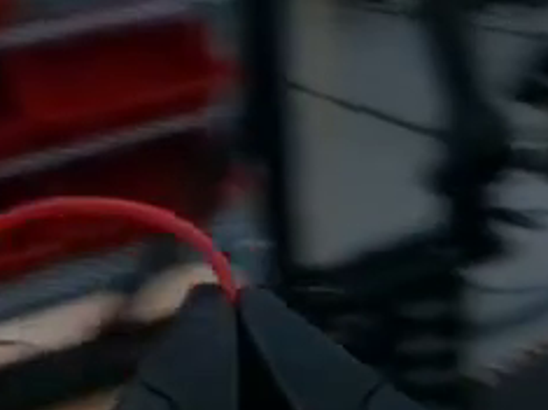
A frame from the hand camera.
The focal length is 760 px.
- Depth to the point at x=402, y=96, please. (Unit: cm) Digits only.
= 406.8
- Looking at this photo, what's the depth of the point at x=253, y=187, in cm? Digits only.
= 71.2
- am i right that the point at x=276, y=387 is further from camera than the point at x=353, y=285
= No.
